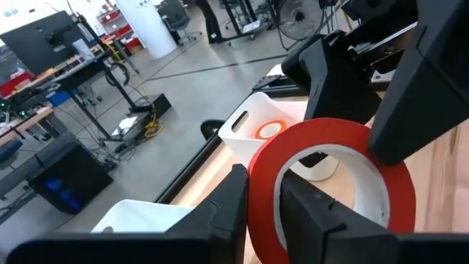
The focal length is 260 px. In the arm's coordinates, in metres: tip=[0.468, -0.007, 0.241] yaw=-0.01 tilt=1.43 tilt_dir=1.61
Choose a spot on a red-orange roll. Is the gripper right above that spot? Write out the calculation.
Red-orange roll: at (262, 196)
Where the gripper would land: (262, 178)
Offset right in the image ~ 0.000 m
Offset up in the image ~ -0.015 m
Image right, in the arm's axes = (cos(yaw), sin(yaw)) = (cos(-0.01), sin(-0.01)) = (1.000, -0.010)
Image up, in the arm's axes = (-sin(yaw), cos(yaw)) = (0.010, 1.000)
Move = offset right * image right + offset up * image up = 0.000 * (1.000, -0.010) + (-0.015) * (0.010, 1.000) = (0.000, -0.015) m
New position = tip + move = (0.468, -0.007) + (0.000, -0.015) = (0.468, -0.022) m
Length of the move = sqrt(0.000**2 + (-0.015)**2) = 0.015 m
Lined up (within 0.02 m)? 0.015 < 0.02, so yes
